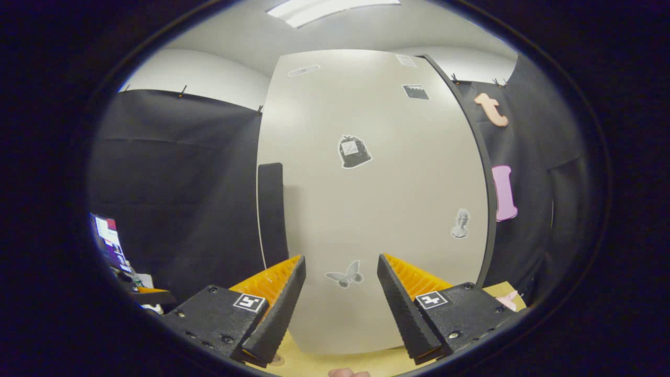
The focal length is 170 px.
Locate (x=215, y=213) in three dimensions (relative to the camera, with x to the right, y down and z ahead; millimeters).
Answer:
(-565, 110, 626)

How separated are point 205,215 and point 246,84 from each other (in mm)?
1458

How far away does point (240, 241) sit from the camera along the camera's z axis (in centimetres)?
66.4

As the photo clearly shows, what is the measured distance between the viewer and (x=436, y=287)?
0.253 ft

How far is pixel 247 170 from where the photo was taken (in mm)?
844

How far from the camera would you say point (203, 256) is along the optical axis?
1.740 ft

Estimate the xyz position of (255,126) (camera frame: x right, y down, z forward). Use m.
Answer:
(-0.512, -0.472, 0.896)

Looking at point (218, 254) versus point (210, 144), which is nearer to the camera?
point (218, 254)

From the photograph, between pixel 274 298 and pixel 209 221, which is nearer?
pixel 274 298

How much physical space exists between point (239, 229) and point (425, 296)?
0.818 meters

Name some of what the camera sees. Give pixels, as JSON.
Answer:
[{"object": "door", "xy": [377, 209]}, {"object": "butterfly sticker", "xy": [344, 276]}, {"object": "handle", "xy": [272, 212]}]

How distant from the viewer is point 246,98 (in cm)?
109.0

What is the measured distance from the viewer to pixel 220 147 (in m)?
0.778

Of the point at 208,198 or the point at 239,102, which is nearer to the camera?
the point at 208,198

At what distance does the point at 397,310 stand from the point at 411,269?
40 mm

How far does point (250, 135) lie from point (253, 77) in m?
1.056

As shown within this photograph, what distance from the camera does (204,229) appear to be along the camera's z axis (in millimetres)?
588

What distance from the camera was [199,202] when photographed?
0.640 meters
